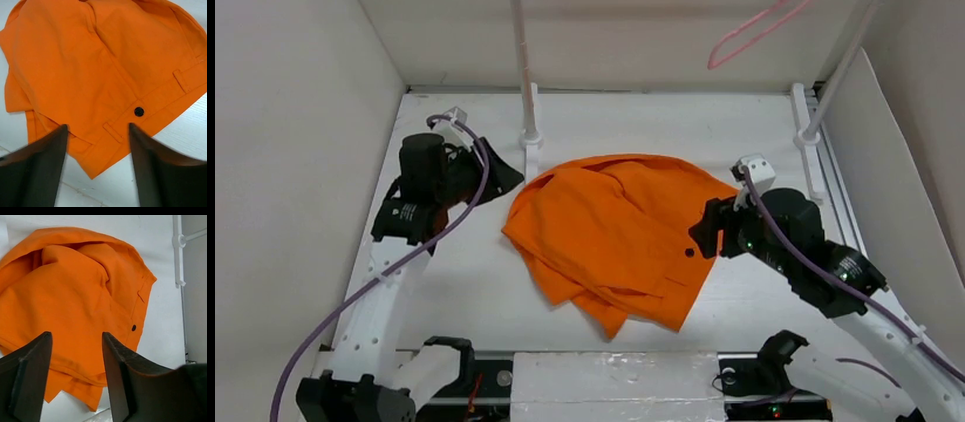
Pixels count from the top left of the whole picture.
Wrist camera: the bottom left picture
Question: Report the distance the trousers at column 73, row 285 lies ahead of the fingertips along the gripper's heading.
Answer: 172 millimetres

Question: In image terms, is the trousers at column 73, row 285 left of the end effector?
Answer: yes

